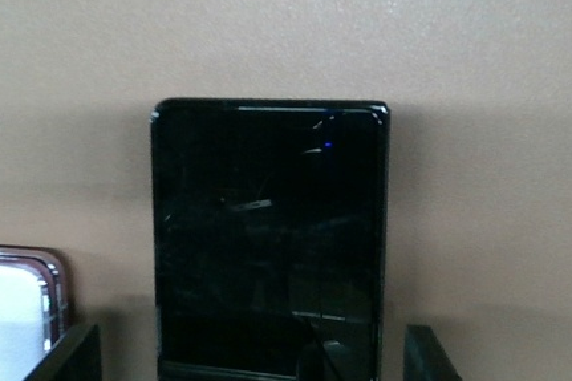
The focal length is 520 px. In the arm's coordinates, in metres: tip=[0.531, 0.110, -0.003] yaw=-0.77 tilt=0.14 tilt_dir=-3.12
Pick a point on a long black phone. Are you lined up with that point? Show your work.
Long black phone: at (271, 186)
Going straight down, the gripper lands at: (253, 337)
Error right in the image ~ 0.007 m
Error up in the image ~ 0.052 m
Image right, in the arm's axes = (cos(yaw), sin(yaw)) = (cos(-0.77), sin(-0.77)) = (0.718, -0.696)
Image up, in the arm's axes = (-sin(yaw), cos(yaw)) = (0.696, 0.718)
Move = error right * image right + error up * image up = 0.007 * (0.718, -0.696) + 0.052 * (0.696, 0.718) = (0.041, 0.032) m
New position = tip + move = (0.531, 0.110) + (0.041, 0.032) = (0.572, 0.142) m
Length of the move = sqrt(0.041**2 + 0.032**2) = 0.052 m
Lined up (within 0.02 m)? 0.052 >= 0.02, so no
